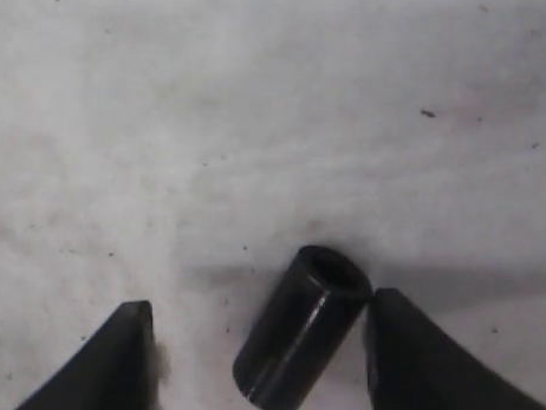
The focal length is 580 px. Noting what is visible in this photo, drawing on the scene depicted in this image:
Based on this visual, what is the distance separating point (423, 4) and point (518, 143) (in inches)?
1.39

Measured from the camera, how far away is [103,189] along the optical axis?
0.459 feet

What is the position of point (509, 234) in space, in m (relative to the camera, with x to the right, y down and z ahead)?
(0.052, 0.006, 0.131)

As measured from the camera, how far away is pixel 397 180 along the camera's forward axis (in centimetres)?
12.9

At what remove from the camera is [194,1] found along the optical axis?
4.74 inches

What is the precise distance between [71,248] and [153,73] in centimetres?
5.1

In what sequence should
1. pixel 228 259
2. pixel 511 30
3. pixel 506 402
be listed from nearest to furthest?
pixel 506 402 → pixel 511 30 → pixel 228 259

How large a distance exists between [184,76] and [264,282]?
53 millimetres

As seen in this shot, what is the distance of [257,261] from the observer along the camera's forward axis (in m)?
0.142

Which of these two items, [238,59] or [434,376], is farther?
[238,59]

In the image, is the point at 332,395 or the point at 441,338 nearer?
the point at 441,338

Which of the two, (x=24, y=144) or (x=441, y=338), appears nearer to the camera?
(x=441, y=338)

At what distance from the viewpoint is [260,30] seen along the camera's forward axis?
12.1cm

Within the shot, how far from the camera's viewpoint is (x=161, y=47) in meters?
0.125

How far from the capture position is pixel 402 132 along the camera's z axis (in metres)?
0.125

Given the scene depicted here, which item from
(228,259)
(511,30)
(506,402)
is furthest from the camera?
(228,259)

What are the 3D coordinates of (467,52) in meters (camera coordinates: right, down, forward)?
(0.039, -0.031, 0.117)

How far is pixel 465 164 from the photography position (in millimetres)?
126

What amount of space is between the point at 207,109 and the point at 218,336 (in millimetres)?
59

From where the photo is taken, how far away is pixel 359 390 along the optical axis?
0.152 meters

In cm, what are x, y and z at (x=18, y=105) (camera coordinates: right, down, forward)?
(-6.0, -2.3, 13.4)

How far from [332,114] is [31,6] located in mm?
71

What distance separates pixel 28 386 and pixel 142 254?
0.056 metres
